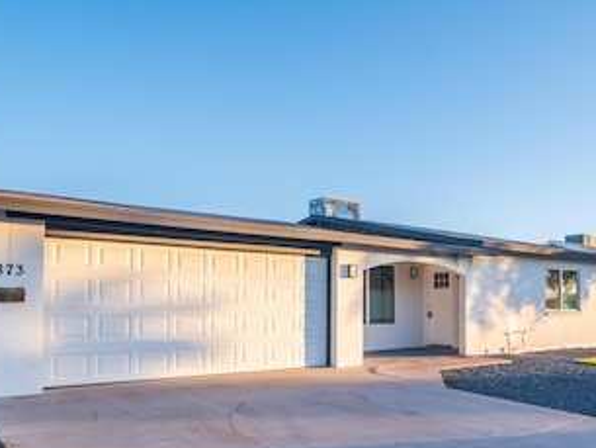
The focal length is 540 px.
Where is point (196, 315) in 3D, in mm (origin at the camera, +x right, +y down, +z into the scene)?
(-1775, 1749, 10329)

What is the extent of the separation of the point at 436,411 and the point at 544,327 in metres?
9.55

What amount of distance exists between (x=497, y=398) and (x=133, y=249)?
6.54 metres

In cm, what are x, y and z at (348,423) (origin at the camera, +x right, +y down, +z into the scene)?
(62, 246, 639)

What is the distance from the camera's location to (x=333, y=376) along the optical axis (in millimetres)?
10013

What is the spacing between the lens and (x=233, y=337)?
10628mm

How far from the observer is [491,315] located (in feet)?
45.0

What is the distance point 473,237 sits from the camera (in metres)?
15.5

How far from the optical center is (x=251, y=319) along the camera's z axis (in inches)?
428

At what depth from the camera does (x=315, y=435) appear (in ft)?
19.4

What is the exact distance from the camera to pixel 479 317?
532 inches

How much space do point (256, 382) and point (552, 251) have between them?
31.7 feet

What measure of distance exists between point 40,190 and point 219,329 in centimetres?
442

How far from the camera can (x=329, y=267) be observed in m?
11.7

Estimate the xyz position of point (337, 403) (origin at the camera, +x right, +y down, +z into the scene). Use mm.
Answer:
(567, 2603, 7540)

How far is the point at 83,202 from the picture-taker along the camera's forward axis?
993 centimetres
